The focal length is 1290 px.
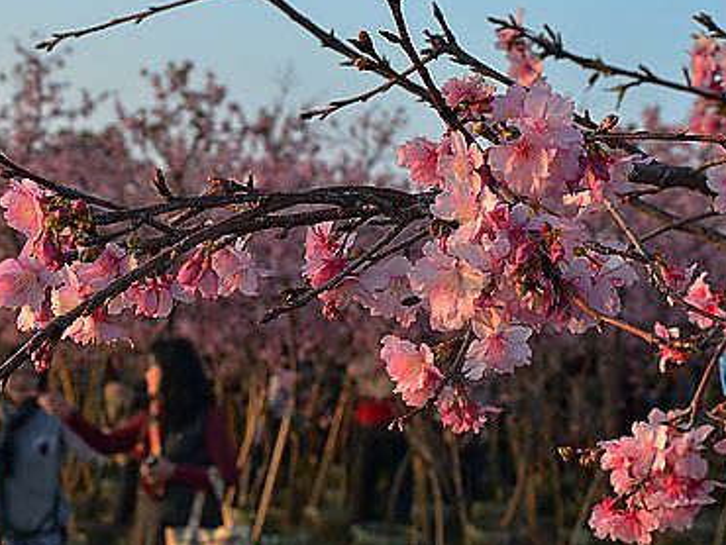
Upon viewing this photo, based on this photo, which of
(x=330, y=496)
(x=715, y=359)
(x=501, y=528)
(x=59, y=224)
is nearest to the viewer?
(x=59, y=224)

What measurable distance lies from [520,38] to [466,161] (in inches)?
50.0

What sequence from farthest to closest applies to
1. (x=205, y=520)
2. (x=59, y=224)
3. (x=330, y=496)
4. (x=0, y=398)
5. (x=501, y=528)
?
(x=330, y=496)
(x=501, y=528)
(x=0, y=398)
(x=205, y=520)
(x=59, y=224)

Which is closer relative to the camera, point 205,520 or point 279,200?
point 279,200

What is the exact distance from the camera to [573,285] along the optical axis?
157 cm

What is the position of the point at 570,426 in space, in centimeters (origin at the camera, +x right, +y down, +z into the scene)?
(135, 100, 833)

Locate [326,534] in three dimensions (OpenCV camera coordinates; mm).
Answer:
(-232, 1668, 8175)

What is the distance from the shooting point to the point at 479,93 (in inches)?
68.9

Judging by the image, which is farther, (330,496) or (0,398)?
(330,496)

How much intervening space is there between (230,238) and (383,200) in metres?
0.21

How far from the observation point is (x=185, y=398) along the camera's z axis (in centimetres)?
455

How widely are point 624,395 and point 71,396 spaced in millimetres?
4106

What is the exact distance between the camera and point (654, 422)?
190cm

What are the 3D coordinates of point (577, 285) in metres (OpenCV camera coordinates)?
(0.26, 0.02, 1.57)

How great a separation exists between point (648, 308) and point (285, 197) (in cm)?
758

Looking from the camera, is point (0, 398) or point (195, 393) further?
point (0, 398)

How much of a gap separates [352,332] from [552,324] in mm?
6732

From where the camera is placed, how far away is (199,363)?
15.1ft

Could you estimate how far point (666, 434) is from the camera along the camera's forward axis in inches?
73.0

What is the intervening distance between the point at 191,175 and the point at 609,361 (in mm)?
3156

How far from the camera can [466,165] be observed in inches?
61.6

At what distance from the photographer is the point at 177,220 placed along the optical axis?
170cm

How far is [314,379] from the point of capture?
29.5 ft
